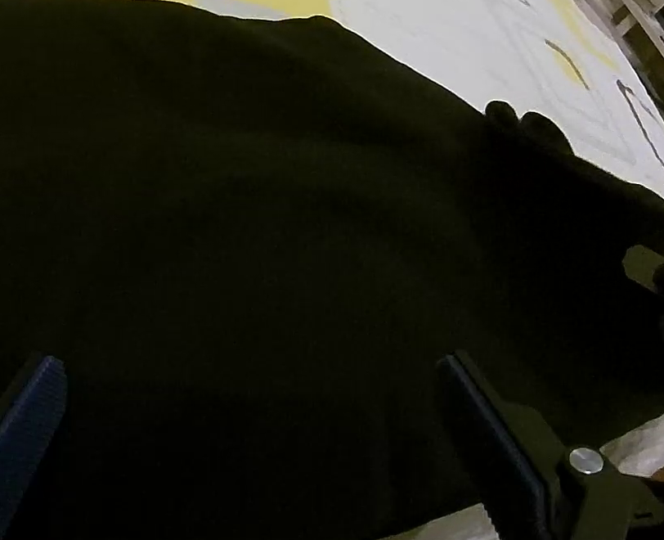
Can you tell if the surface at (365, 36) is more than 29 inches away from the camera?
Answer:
no
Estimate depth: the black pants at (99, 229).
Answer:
5.3 inches
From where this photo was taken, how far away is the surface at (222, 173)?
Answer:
6.5 inches
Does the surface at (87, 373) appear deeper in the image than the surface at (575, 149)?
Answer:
no
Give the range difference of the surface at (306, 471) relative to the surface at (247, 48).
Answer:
-2.2 inches
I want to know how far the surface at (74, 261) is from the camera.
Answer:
5.0 inches
